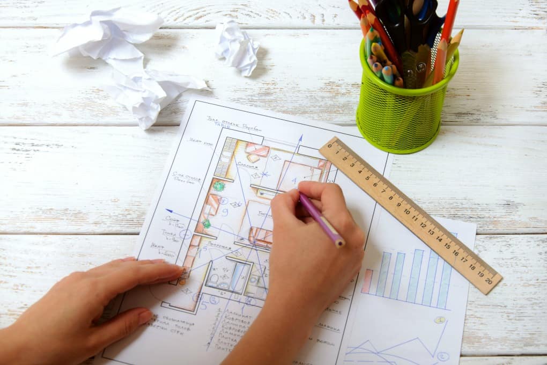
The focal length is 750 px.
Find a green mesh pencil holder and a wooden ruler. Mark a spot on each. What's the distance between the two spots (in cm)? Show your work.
Green mesh pencil holder: at (400, 110), depth ≈ 68.6 cm
Wooden ruler: at (412, 216), depth ≈ 70.6 cm
Gap across the image ≈ 9.8 cm
Depth gap = 70.6 - 68.6 = 2.0 cm
Distance = √(gap across the image² + depth gap²) = √(9.8² + 2.0²) = 10.0 cm
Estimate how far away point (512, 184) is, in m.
0.724
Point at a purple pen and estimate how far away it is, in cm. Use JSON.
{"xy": [322, 221], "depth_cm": 66.4}
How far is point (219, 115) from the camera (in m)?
0.760
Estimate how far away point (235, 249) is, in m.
0.703
